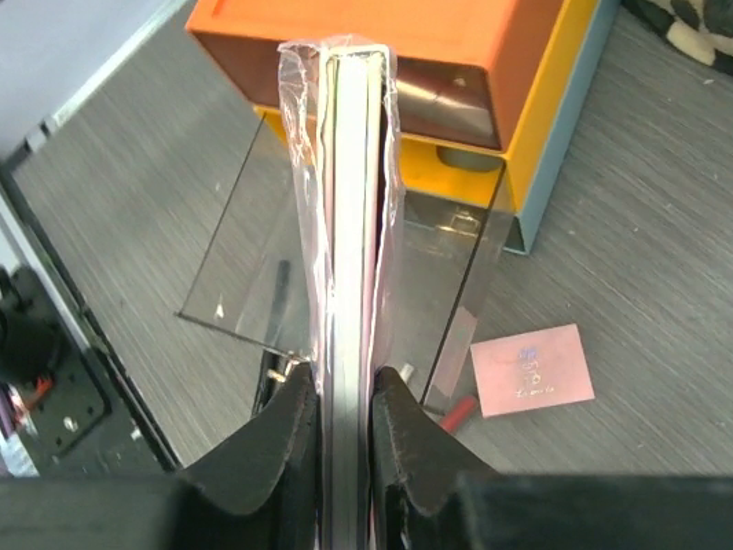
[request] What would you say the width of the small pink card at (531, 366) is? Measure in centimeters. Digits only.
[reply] 5.0
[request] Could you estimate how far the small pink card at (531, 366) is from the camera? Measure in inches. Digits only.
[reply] 15.8
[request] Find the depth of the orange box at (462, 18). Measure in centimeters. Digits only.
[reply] 24.6
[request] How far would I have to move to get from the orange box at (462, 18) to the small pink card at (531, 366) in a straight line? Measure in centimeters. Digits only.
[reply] 23.5
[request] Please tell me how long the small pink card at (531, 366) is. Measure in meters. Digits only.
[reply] 0.072
